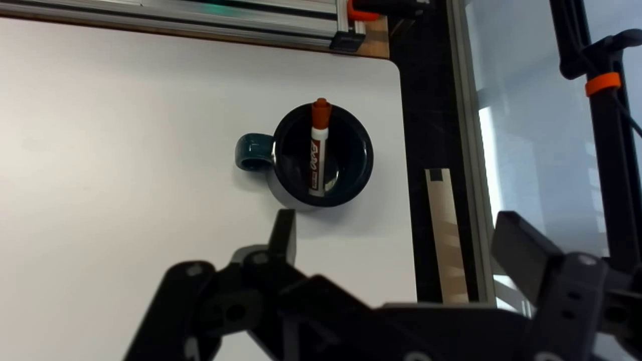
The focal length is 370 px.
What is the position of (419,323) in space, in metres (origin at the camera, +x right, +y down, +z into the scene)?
(0.023, 0.034, 0.090)

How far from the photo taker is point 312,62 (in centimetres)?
47.1

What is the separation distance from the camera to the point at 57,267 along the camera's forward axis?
1.177 ft

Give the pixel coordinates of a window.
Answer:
[542,150]

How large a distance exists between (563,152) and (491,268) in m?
0.45

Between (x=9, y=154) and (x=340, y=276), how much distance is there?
14.36 inches

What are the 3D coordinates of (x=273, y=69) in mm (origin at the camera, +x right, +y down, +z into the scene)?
(-61, -139, 454)

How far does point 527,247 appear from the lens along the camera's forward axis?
0.13 m

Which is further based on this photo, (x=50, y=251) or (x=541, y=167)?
(x=541, y=167)

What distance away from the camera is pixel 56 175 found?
0.37 meters

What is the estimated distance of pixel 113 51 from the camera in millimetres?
409

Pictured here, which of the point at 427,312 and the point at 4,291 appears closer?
the point at 427,312

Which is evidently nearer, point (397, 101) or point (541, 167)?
point (397, 101)

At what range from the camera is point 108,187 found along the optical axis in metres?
0.38

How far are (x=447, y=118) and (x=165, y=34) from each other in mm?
1207

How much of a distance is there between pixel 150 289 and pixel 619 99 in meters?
0.51

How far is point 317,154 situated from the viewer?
0.38 meters

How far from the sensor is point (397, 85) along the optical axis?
1.633ft
